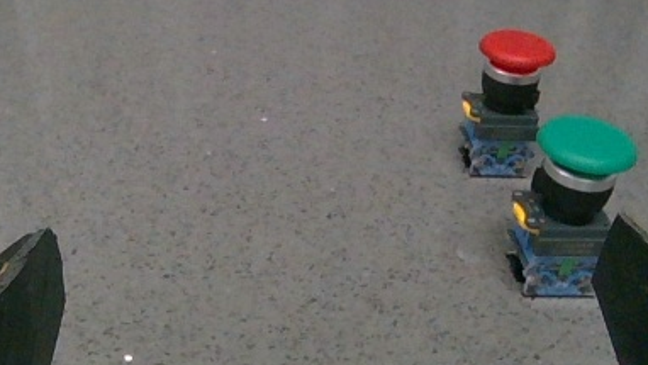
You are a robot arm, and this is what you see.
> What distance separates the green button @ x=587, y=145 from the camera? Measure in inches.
10.4in
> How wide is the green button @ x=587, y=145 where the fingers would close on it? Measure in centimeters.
3.6cm
